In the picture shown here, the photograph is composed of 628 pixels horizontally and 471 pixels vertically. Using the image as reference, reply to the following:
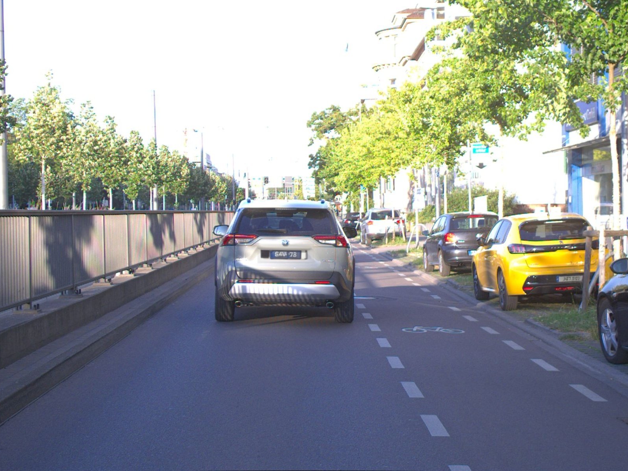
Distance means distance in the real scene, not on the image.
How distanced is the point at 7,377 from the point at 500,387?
4250 millimetres

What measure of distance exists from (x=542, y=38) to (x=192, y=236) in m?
14.2

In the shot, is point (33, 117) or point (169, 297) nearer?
point (169, 297)

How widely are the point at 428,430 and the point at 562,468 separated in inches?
58.8

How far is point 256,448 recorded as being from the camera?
342 inches

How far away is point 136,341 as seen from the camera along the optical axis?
15316 millimetres

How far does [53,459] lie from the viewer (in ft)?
26.7

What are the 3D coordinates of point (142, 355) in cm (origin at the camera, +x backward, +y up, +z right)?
(-1385, -122, -177)

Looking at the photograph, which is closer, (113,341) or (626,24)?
(113,341)

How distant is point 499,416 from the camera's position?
1016cm

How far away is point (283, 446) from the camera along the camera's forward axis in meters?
8.70

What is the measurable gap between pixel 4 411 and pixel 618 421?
4.49 m

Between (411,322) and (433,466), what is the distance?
1034 centimetres

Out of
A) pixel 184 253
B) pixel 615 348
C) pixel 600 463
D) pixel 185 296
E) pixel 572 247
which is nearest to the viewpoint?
pixel 600 463

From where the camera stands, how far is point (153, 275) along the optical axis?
827 inches

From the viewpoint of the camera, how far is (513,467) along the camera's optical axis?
810cm

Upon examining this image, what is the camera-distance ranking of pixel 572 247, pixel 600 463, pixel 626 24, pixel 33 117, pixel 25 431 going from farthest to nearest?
pixel 33 117 > pixel 572 247 > pixel 626 24 > pixel 25 431 > pixel 600 463

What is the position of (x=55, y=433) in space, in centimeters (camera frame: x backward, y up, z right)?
(-907, -133, -175)

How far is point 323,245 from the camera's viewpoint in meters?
16.7

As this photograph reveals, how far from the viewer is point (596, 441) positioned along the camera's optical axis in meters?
9.17

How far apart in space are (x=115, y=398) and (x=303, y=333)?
613 cm

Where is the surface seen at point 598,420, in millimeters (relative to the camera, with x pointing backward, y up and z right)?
(-10100, -1378, 2132)

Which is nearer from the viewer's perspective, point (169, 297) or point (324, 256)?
point (324, 256)
